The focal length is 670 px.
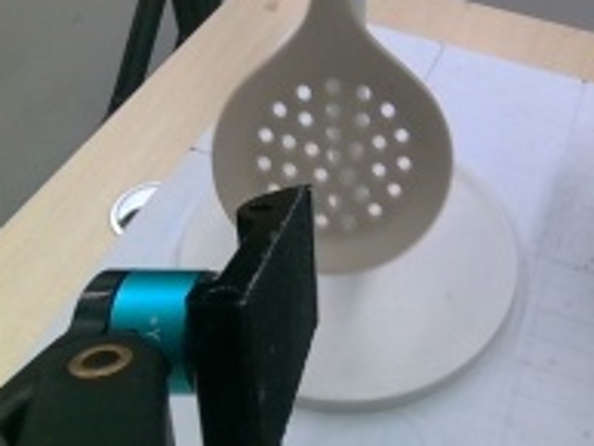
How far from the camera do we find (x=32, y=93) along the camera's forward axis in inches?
59.85

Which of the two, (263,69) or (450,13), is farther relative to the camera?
(450,13)

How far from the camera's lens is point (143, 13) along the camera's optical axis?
4.483 feet

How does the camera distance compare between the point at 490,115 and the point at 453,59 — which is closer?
the point at 490,115

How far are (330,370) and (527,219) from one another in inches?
6.90

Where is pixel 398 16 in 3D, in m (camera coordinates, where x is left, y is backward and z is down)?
(-0.096, -0.613, -0.193)

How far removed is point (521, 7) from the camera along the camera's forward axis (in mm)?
1658

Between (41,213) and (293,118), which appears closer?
(293,118)

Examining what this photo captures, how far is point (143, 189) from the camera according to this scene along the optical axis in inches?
19.16

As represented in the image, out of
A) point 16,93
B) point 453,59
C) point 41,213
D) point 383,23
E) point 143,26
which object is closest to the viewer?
point 41,213

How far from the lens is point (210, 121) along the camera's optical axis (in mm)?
534

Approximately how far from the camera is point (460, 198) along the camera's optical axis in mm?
436

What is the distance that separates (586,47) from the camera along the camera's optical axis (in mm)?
576

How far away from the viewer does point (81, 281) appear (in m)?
0.441

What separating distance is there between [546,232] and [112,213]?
11.45 inches

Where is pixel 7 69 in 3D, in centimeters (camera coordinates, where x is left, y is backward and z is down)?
(62.0, -157.4, -33.8)

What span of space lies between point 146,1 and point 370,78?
3.905ft

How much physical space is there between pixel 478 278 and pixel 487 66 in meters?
0.226

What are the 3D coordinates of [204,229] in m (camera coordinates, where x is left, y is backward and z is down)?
(0.055, -0.433, 0.004)

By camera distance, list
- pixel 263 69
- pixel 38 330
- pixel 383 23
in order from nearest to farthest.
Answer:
1. pixel 263 69
2. pixel 38 330
3. pixel 383 23

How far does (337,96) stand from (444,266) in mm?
162

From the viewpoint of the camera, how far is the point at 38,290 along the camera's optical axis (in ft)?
1.447

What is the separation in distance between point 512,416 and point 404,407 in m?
0.059
